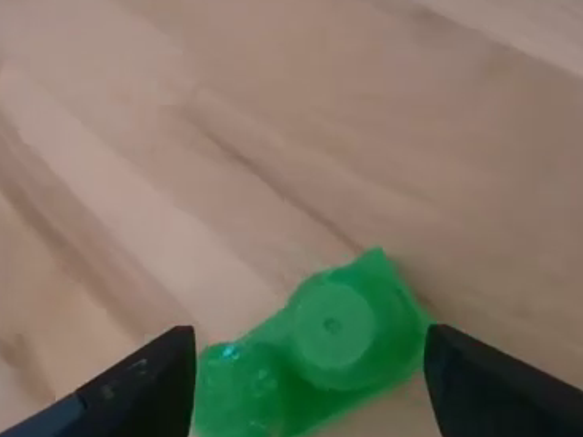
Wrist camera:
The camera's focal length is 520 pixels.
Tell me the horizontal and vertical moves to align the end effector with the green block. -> right 0.2 inches and up 0.0 inches
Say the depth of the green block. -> 4.4 inches
